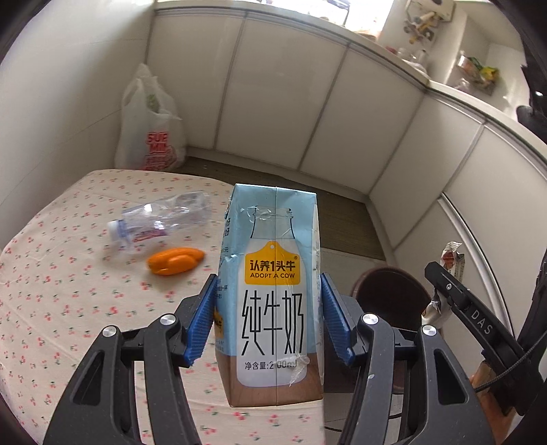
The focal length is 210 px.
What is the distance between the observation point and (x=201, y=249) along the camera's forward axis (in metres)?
0.326

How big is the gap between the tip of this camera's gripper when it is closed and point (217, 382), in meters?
0.177

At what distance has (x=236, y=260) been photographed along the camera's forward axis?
10.1 cm

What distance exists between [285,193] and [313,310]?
6.4cm

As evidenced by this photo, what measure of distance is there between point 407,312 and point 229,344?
469mm

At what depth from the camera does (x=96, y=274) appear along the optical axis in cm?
23.3

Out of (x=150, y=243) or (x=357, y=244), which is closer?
(x=150, y=243)

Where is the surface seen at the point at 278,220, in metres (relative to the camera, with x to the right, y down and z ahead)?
(0.005, -0.004, 0.110)

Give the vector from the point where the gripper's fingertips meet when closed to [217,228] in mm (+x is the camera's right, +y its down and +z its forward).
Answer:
(-91, -32, 234)

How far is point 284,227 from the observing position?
110 millimetres

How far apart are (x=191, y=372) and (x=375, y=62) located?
102.5cm

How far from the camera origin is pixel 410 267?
615mm

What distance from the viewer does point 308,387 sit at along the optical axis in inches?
3.17

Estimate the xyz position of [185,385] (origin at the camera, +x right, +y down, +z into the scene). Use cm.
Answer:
(-9.9, 18.7, 18.2)

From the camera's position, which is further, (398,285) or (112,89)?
(112,89)

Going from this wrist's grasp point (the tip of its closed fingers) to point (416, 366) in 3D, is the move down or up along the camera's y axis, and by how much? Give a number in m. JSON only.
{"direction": "down", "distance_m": 0.017}

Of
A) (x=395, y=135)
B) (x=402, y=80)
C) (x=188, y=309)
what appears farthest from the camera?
(x=395, y=135)

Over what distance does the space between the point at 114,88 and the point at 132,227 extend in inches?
25.83

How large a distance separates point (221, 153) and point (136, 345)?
95.1cm

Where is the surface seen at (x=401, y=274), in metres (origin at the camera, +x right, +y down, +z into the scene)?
(0.278, 0.099, 0.374)

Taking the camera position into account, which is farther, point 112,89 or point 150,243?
point 112,89

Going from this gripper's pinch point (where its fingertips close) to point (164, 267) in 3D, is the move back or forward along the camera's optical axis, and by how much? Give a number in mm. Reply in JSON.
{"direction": "forward", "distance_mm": 133}

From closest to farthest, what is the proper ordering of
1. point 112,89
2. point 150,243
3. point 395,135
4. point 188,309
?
point 188,309, point 150,243, point 112,89, point 395,135

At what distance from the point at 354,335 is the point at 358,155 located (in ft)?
3.130

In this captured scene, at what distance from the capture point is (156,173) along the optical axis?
1.384 feet

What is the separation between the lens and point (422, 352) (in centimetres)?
5.0

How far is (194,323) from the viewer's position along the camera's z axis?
0.242 feet
